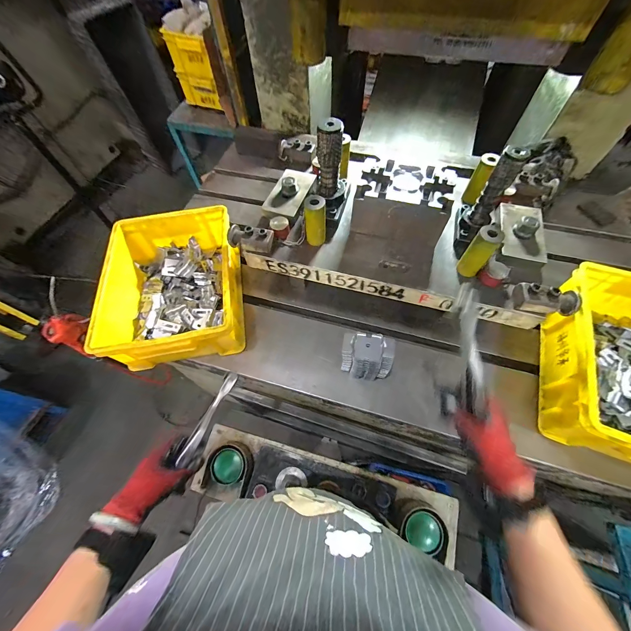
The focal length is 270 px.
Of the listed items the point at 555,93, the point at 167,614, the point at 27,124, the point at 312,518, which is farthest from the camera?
the point at 27,124

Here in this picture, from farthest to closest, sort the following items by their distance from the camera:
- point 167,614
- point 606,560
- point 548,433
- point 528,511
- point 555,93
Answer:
point 555,93
point 606,560
point 548,433
point 528,511
point 167,614

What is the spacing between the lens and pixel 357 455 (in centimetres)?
124.0

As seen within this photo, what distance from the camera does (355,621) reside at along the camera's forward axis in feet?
0.638

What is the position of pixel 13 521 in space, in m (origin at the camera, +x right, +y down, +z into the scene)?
(-1.435, 0.980, 1.306)

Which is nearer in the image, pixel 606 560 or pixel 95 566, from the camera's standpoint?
pixel 95 566

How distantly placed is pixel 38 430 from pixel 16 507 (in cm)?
34.1

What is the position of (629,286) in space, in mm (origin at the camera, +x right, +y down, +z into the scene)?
(631, -59, 553)

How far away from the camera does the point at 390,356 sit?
1.586 ft

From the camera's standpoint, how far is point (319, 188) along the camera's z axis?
58.6 centimetres

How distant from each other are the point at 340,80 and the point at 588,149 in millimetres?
1296

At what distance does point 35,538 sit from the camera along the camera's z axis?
1.366 meters

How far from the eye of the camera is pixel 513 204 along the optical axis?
0.605 meters

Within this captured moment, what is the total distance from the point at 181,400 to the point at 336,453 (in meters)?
0.889

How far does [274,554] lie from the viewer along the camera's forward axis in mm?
249

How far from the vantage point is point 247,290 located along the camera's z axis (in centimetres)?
67.4

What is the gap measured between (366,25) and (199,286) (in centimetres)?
55.4

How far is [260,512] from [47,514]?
74.57 inches

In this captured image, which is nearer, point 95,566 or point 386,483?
point 95,566

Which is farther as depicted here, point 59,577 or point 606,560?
point 606,560

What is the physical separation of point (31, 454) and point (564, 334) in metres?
2.198

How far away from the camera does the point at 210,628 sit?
192 millimetres

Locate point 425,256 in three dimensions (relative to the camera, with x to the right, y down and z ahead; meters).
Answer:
(0.216, -0.116, 0.539)
